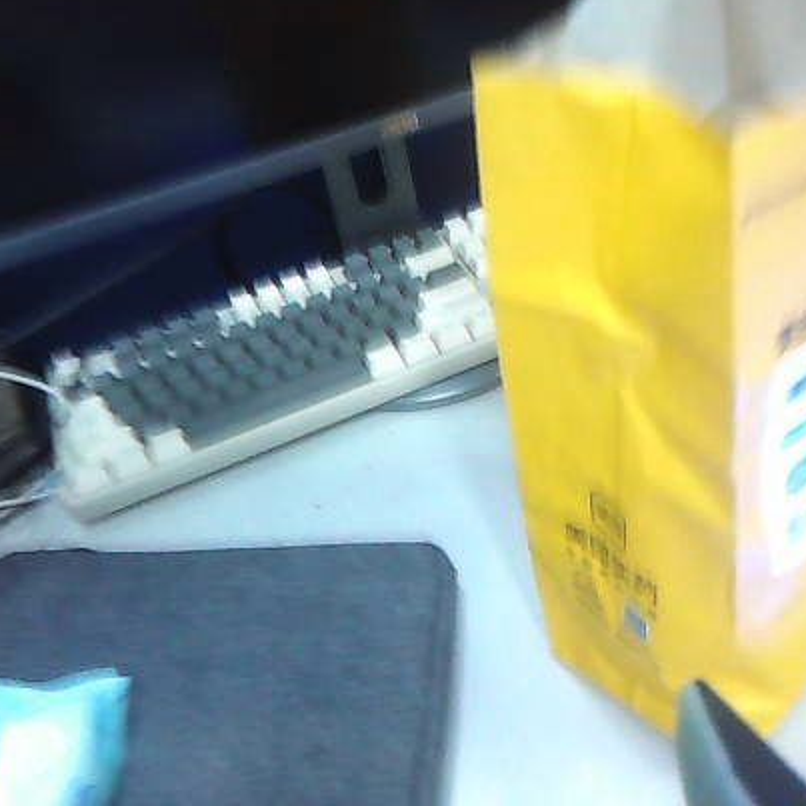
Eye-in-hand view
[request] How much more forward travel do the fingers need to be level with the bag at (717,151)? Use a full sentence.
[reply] Measured along the approach axis, the fingertips are short of the bag by 14.3 cm.
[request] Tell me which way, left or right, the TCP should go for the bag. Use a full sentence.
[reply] Horizontally, the bag is offset from the gripper to the right.
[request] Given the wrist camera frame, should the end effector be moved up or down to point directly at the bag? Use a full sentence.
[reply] To point right at the bag, the image-frame shift for the gripper is up.
